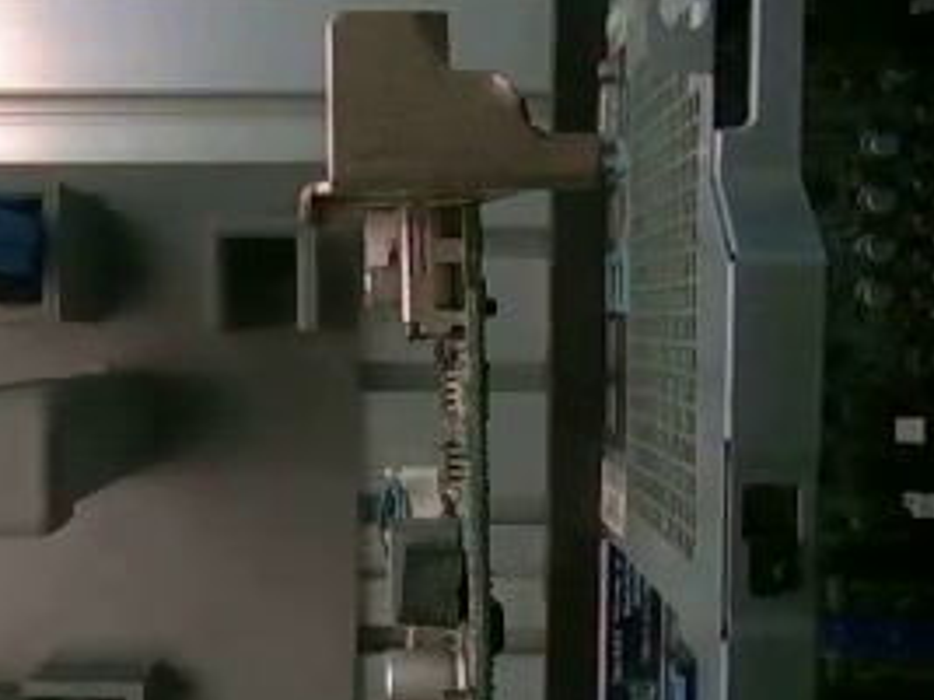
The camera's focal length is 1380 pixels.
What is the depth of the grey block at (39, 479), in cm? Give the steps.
Real size: about 3.0 cm
Edge pixels: (29, 384), (46, 533)
Size in the image = sqrt((46 - 29)^2 + (533 - 384)^2) = 150 px
Depth = focal length * real size / size in the image = 1380 * 3.0 / 150 = 27.6 cm
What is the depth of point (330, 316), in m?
0.406
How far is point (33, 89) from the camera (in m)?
0.415
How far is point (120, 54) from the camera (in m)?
0.413
